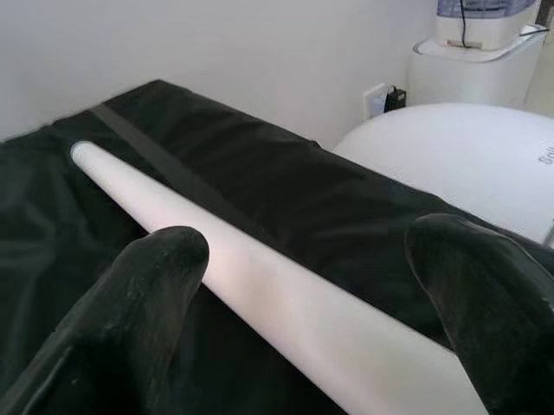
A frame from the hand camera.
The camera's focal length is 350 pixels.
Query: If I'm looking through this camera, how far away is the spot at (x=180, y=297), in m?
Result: 0.085 m
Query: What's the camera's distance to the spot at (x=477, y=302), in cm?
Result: 7.2 cm
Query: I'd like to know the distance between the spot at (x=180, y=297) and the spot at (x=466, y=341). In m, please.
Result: 0.066 m
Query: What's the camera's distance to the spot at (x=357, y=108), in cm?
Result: 87.1 cm
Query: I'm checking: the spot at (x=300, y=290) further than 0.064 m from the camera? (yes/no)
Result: Yes
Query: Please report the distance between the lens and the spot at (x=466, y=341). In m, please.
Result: 0.076 m
